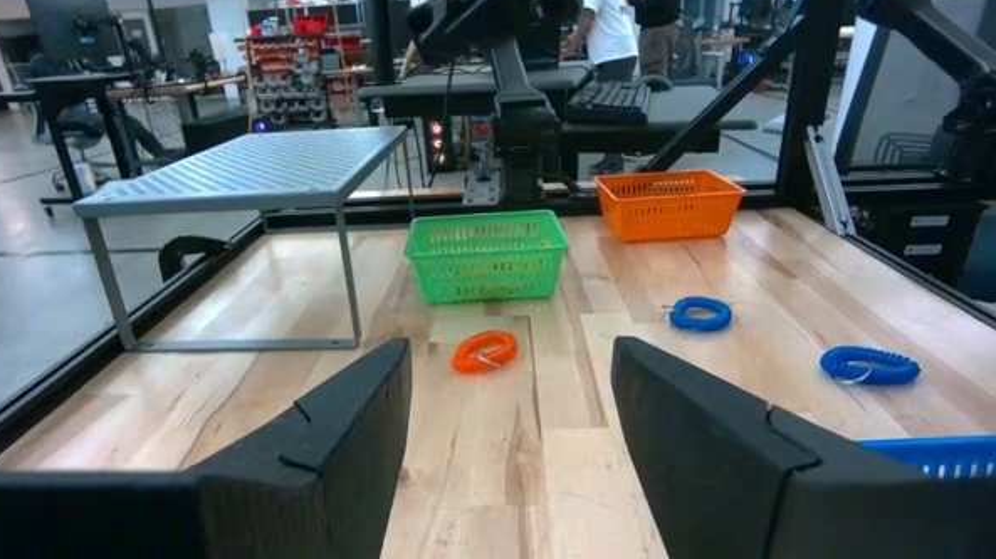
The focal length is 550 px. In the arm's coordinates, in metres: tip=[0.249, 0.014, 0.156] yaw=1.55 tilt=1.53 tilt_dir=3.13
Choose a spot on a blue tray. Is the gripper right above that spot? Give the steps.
Blue tray: at (951, 457)
Where the gripper would land: below the picture
Offset right in the picture ~ 0.193 m
Offset up in the picture ~ 0.092 m
Picture right, in the arm's axes = (cos(yaw), sin(yaw)) = (cos(1.55), sin(1.55)) = (0.021, 1.000)
Picture up, in the arm's axes = (-sin(yaw), cos(yaw)) = (-1.000, 0.021)
Move = offset right * picture right + offset up * picture up = 0.193 * (0.021, 1.000) + 0.092 * (-1.000, 0.021) = (-0.088, 0.195) m
Goal = tip + move = (0.249, 0.014) + (-0.088, 0.195) = (0.161, 0.209) m
Length of the move = sqrt((-0.088)**2 + 0.195**2) = 0.214 m
Lined up (within 0.02 m)? 0.214 >= 0.02, so no
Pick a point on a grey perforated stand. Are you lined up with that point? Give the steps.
Grey perforated stand: at (301, 170)
Where the gripper would land: below the picture
Offset right in the picture ~ -0.159 m
Offset up in the picture ~ 0.379 m
Picture right, in the arm's axes = (cos(yaw), sin(yaw)) = (cos(1.55), sin(1.55)) = (0.021, 1.000)
Picture up, in the arm's axes = (-sin(yaw), cos(yaw)) = (-1.000, 0.021)
Move = offset right * picture right + offset up * picture up = -0.159 * (0.021, 1.000) + 0.379 * (-1.000, 0.021) = (-0.382, -0.151) m
Goal = tip + move = (0.249, 0.014) + (-0.382, -0.151) = (-0.133, -0.137) m
Length of the move = sqrt((-0.382)**2 + (-0.151)**2) = 0.411 m
Lined up (within 0.02 m)? 0.411 >= 0.02, so no
